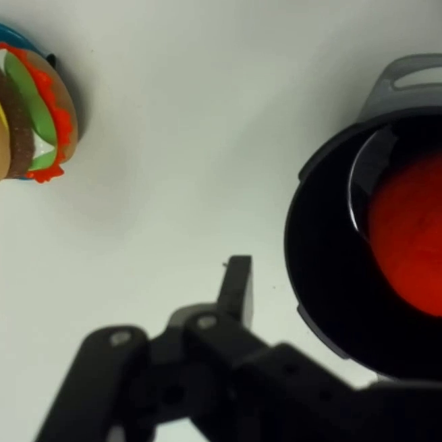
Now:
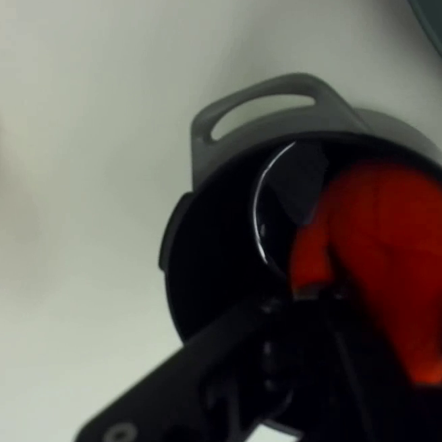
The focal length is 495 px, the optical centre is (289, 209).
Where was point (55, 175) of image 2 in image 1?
[144, 123]
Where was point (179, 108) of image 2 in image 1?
[258, 66]
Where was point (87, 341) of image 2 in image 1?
[161, 274]
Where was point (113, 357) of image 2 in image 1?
[183, 290]
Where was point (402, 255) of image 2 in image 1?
moved
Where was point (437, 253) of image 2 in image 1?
moved
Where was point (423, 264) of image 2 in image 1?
moved
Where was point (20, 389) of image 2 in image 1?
[100, 314]
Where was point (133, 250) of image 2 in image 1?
[208, 194]
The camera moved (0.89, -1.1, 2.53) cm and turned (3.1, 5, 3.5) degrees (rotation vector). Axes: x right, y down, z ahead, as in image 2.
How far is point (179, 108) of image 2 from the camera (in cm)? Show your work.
In image 1: (258, 66)
Lens distortion: small
With the camera's turn undone = (258, 66) rotated by (-3.1, -5, -3.5) degrees = (207, 97)
Disparity in x = 207 − 179 = 28 px
Pixels from centre = 207 − 289 = -82 px
Depth = (focal length × move right − pixels from centre × move ahead) ÷ disparity = (495 × 0.89 − (-82) × 2.53) ÷ 28 = (440.55 − (-207.46)) ÷ 28 = 648.01 ÷ 28 = 23.1 cm
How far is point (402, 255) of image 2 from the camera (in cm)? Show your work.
In image 1: it moved, so can't triangulate
Estimated depth ≈ 13.9 cm
